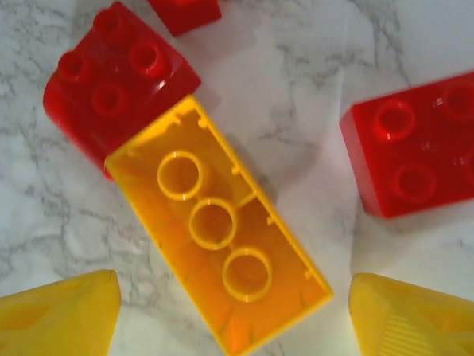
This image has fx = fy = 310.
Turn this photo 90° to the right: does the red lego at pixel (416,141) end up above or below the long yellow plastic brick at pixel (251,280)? below
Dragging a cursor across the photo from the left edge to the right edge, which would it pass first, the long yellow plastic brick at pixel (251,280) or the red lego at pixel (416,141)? the long yellow plastic brick
